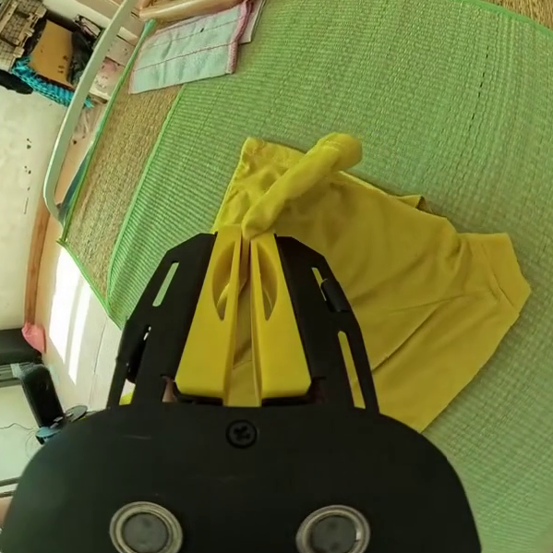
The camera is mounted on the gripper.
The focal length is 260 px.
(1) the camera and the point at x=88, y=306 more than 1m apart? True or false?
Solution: True.
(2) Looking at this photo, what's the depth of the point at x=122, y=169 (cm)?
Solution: 58.3cm.
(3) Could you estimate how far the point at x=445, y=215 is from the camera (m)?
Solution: 0.290m.
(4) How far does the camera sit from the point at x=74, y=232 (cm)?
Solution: 69.7cm.
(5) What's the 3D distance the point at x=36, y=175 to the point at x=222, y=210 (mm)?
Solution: 3372mm.
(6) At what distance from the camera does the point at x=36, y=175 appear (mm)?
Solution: 2108mm.
